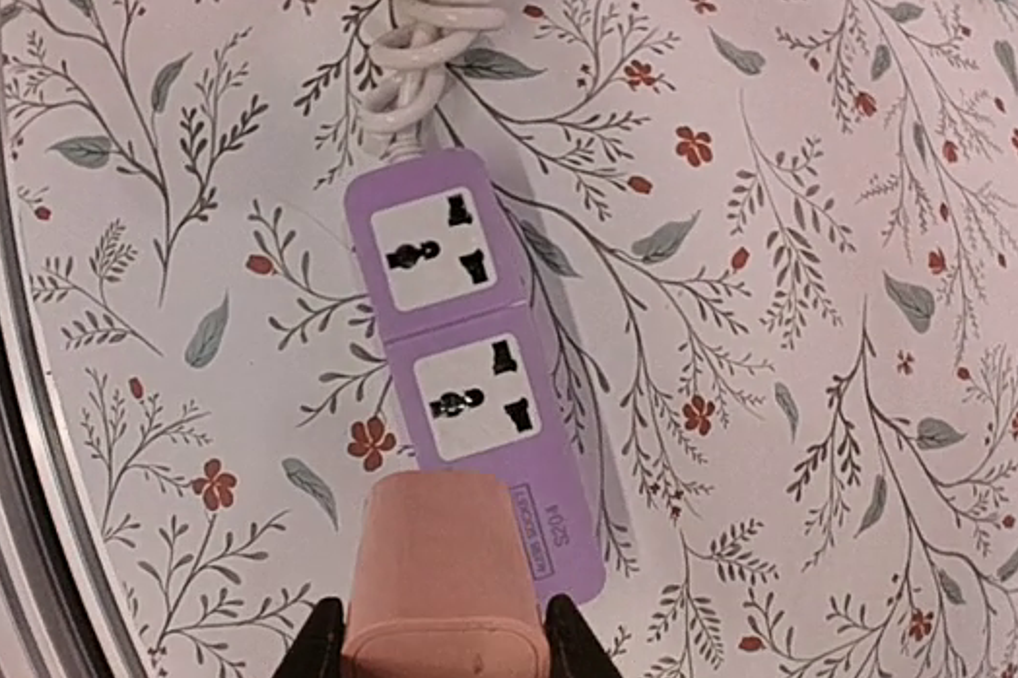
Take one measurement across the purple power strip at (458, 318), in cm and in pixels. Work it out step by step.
Actual size: about 14.9 cm
Edges: (413, 159), (538, 594)
Size in pixels = sqrt((538 - 413)^2 + (594 - 159)^2) = 453 px
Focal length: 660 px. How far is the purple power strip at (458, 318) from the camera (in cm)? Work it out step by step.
Depth = focal length * actual size / size in pixels = 660 * 14.9 / 453 = 21.7 cm
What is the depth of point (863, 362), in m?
0.234
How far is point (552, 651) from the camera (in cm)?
7.8
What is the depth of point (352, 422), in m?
0.236
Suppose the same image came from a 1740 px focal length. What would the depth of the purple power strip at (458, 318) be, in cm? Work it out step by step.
Depth = focal length * actual size / size in pixels = 1740 * 14.9 / 453 = 57.2 cm
